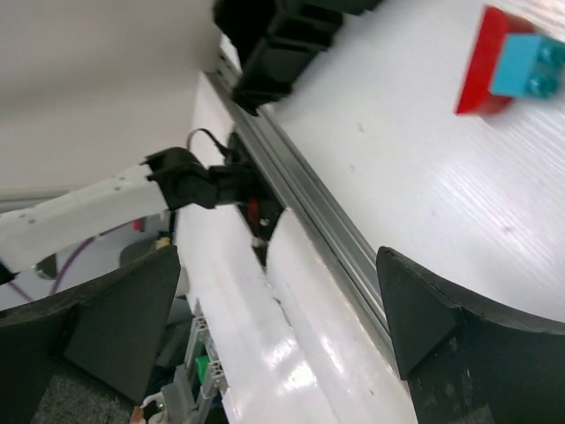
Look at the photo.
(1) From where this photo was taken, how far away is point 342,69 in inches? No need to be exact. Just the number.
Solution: 14
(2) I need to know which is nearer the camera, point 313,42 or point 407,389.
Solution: point 407,389
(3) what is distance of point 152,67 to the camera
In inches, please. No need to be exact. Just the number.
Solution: 26
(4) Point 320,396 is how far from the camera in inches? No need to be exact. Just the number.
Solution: 18
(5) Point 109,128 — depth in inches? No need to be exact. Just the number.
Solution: 27
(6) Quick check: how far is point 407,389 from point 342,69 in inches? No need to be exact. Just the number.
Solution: 13
